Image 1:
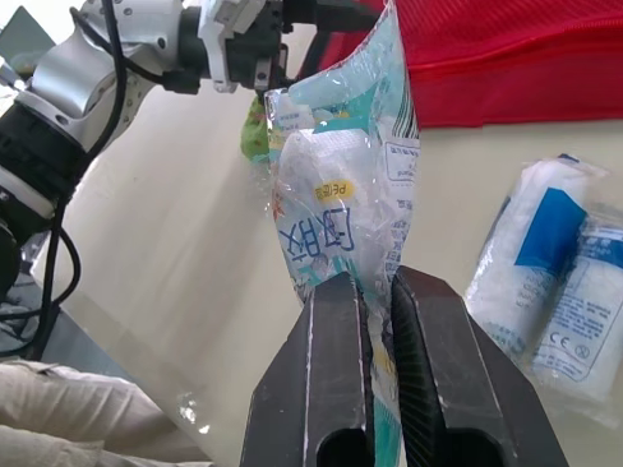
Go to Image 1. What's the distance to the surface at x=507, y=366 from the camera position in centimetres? 6.6 cm
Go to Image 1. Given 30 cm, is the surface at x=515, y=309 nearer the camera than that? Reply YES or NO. YES
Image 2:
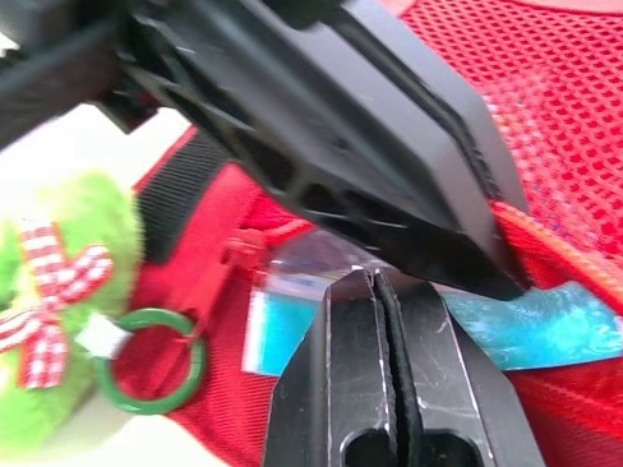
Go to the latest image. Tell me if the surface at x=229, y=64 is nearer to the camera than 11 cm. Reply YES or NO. YES
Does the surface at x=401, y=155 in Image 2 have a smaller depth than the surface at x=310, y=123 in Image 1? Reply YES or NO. YES
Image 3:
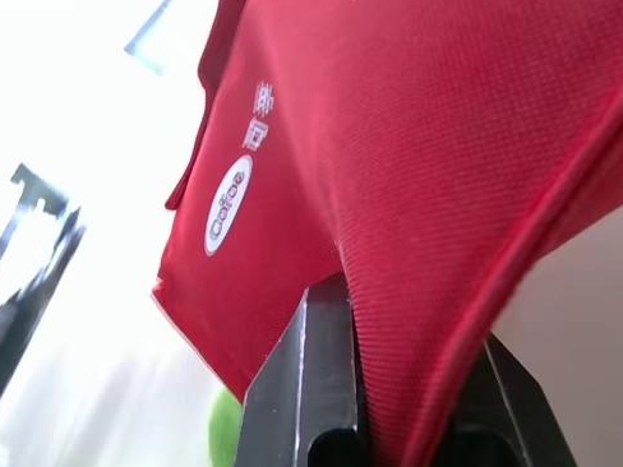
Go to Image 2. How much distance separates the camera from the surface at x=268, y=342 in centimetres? 11.2 cm
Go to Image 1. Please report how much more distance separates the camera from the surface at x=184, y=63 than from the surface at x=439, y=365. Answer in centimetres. 30.2 cm
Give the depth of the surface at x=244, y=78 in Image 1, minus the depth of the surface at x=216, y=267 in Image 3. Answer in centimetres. 20.8 cm
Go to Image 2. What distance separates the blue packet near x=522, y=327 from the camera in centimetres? 9.2 cm
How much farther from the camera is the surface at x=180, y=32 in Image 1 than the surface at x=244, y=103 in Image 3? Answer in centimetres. 19.2 cm
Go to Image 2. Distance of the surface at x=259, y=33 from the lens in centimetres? 7.5 cm
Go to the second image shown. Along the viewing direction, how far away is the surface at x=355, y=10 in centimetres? 8.0 cm
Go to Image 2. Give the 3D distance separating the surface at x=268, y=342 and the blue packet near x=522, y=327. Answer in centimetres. 5.4 cm
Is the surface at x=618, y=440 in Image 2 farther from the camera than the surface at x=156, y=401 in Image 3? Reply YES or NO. NO
